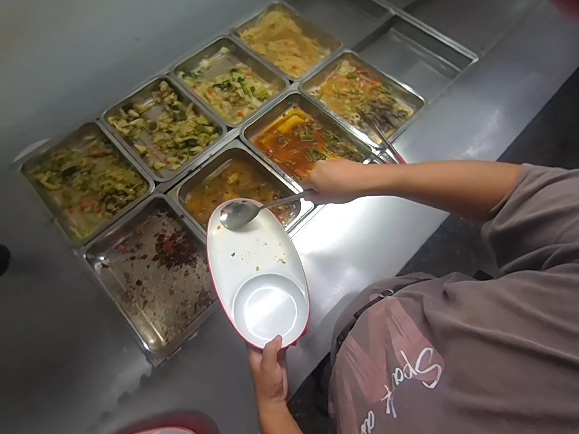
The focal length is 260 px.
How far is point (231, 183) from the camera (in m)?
0.698
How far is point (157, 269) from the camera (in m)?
0.650
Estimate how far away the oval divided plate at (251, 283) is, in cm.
55.0
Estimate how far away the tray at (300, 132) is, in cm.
81.0
